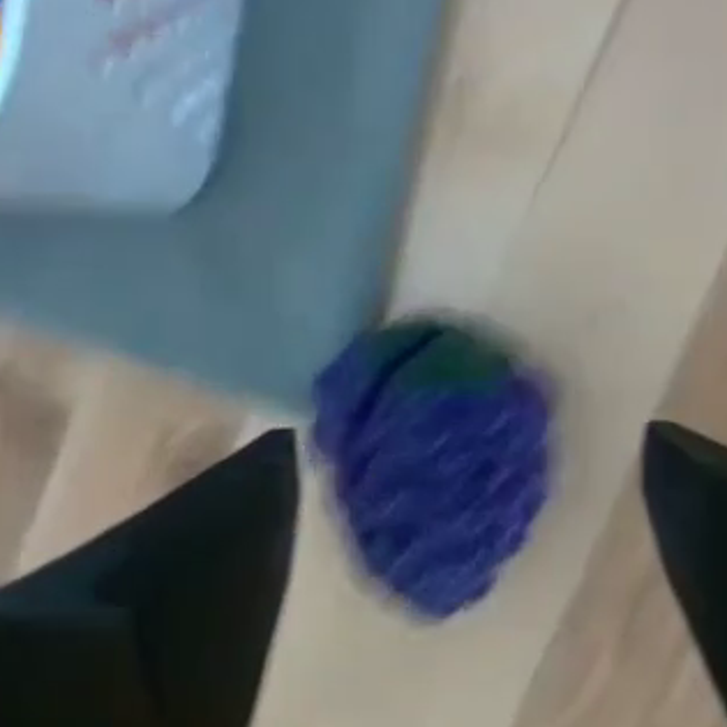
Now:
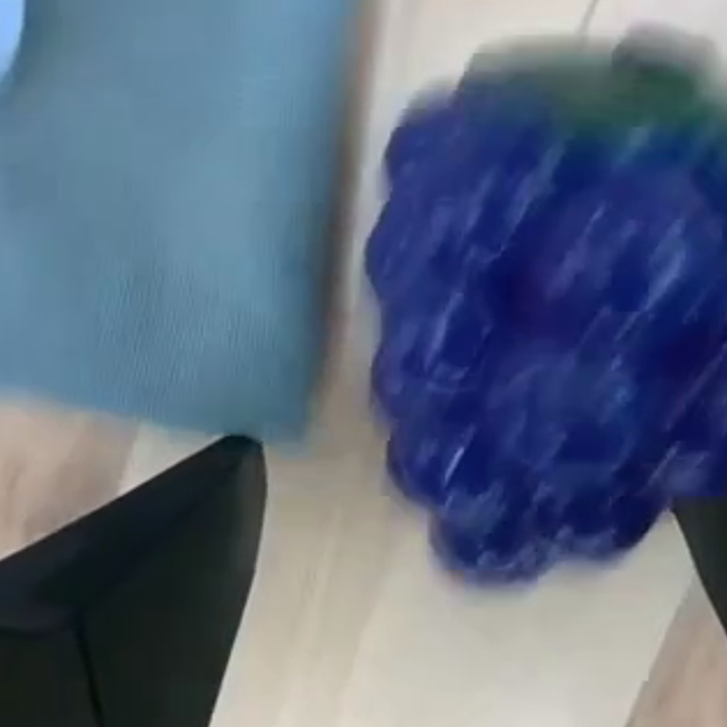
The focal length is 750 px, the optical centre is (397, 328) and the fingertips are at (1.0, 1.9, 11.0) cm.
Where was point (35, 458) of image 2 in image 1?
[181, 424]
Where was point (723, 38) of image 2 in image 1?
[607, 216]
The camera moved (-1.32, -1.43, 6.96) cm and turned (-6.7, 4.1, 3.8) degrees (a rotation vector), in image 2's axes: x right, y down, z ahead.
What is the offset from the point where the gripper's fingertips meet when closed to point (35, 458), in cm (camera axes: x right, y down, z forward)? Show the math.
In image 1: (181, 424)
Lens distortion: small
Corrected for the turn = (181, 424) rotated by (6.7, -4.1, -3.8) degrees = (128, 353)
Shift in y = 353 - 458 = -105 px
Pixels from centre = 353 - 328 = 25 px
Depth = (focal length × move down - pixels from centre × move ahead) / shift = (750 × (-1.43) - 25 × 6.96) / (-105) = (-1072.5 - 174) / (-105) = -1246.5 / (-105) = 11.9 cm
Right of the camera = (x - centre x) × depth / focal length = (35 - 397) × 11.9 / 750 = -5.7 cm
Down from the camera = (y - centre y) × depth / focal length = (458 - 328) × 11.9 / 750 = 2.1 cm
Offset = (right, down, depth) - fingertips = (-5.7, 2.1, 11.9) - (1.0, 1.9, 11.0) = (-6.7, 0.2, 0.9) cm
Is that point where the fingertips would close? no
